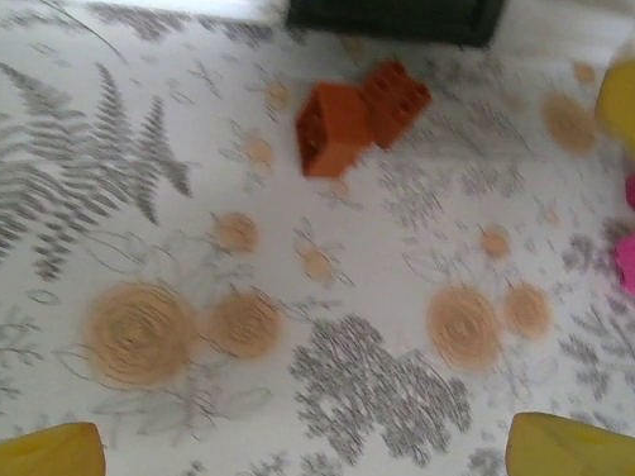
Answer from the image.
1. What's the distance from my viewpoint to the point at (626, 50)?
32 cm
2. Camera distance of the point at (604, 417)?
25 cm
3. Tell me how far into the scene the point at (71, 200) sits, measured from the camera.
19 cm
4. Guess how far the point at (195, 70) is from the lens.
23 cm
5. Work out how far the point at (325, 99) is from the camera's viewpoint.
21 cm
6. how about the point at (25, 90), is it farther than 10 cm from the camera
(yes/no)
Yes
7. Checking: how far is the point at (334, 215) from my camera right now?
23 cm
